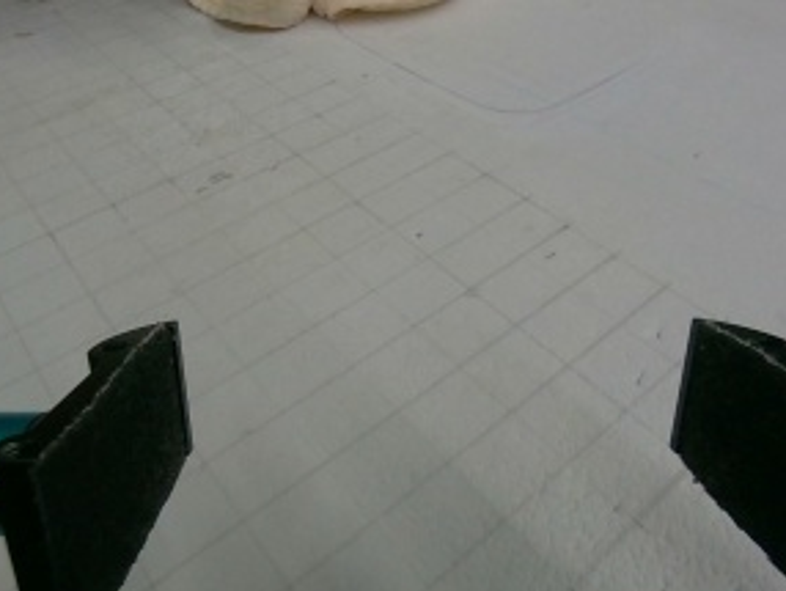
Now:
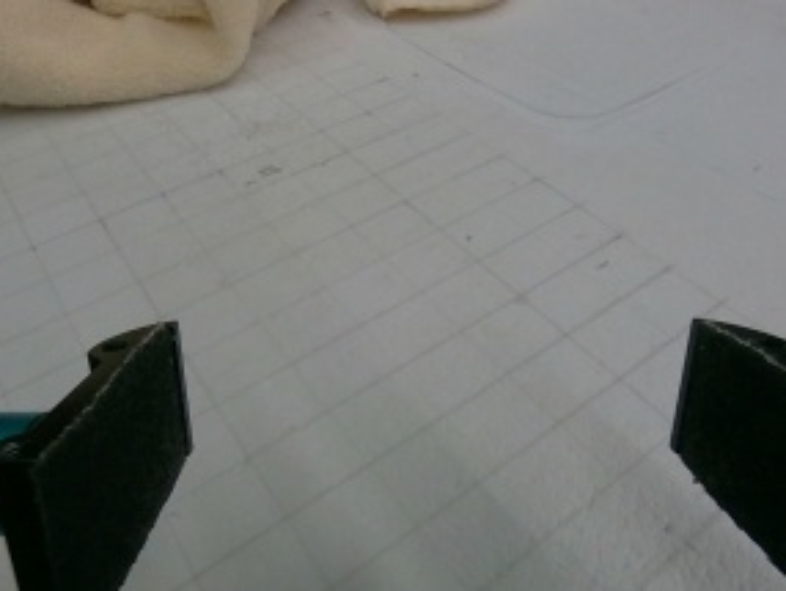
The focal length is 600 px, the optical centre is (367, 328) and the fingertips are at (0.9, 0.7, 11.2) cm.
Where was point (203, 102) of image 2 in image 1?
[152, 111]
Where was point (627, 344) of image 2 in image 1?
[576, 332]
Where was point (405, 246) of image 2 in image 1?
[356, 245]
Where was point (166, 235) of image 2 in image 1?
[117, 245]
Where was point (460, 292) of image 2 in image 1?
[412, 289]
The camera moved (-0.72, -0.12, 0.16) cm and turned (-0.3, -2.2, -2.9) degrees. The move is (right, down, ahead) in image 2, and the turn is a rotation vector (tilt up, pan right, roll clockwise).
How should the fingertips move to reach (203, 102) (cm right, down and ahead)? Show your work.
Same point in image 1: (152, 111)
Lens distortion: small
Without the rotation = (152, 111) rotated by (0.3, 2.2, 2.9) degrees = (188, 100)
Disparity in x = 188 − 203 = -15 px
Pixels from centre = 188 − 367 = -179 px
Depth = (focal length × move right − pixels from centre × move ahead) ÷ disparity = (600 × (-0.72) − (-179) × 0.16) ÷ (-15) = (-432 − (-28.64)) ÷ (-15) = -403.36 ÷ (-15) = 26.9 cm
Right of the camera = (x − centre x) × depth ÷ focal length = (203 − 367) × 26.9 ÷ 600 = -7.4 cm
Down from the camera = (y − centre y) × depth ÷ focal length = (102 − 328) × 26.9 ÷ 600 = -10.1 cm
Offset = (right, down, depth) − fingertips = (-7.4, -10.1, 26.9) − (0.9, 0.7, 11.2) = (-8.3, -10.8, 15.7) cm
Is that point where the fingertips would close? no
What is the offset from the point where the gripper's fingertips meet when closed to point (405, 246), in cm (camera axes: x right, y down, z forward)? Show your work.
Same point in image 1: (356, 245)
Lens distortion: small
Without the rotation = (356, 245) rotated by (0.3, 2.2, 2.9) degrees = (383, 242)
Disparity in x = 383 − 405 = -22 px
Pixels from centre = 383 − 367 = 16 px
Depth = (focal length × move right − pixels from centre × move ahead) ÷ disparity = (600 × (-0.72) − 16 × 0.16) ÷ (-22) = (-432 − 2.56) ÷ (-22) = -434.56 ÷ (-22) = 19.8 cm
Right of the camera = (x − centre x) × depth ÷ focal length = (405 − 367) × 19.8 ÷ 600 = 1.3 cm
Down from the camera = (y − centre y) × depth ÷ focal length = (246 − 328) × 19.8 ÷ 600 = -2.7 cm
Offset = (right, down, depth) − fingertips = (1.3, -2.7, 19.8) − (0.9, 0.7, 11.2) = (0.4, -3.4, 8.6) cm
Is that point where the fingertips would close? no
